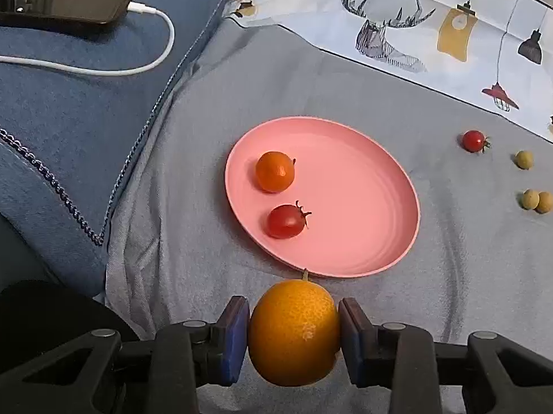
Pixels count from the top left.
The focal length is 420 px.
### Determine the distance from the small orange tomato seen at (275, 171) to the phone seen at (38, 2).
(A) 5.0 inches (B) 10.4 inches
B

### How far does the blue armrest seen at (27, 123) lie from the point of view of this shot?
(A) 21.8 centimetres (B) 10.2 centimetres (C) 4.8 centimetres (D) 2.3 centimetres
A

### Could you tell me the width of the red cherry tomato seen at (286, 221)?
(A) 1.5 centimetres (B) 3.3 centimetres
B

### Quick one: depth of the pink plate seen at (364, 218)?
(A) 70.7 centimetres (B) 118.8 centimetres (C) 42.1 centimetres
C

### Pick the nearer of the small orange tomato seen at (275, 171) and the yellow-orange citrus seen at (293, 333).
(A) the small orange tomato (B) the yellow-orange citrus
B

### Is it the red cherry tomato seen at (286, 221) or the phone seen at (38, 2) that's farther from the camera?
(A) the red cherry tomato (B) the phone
A

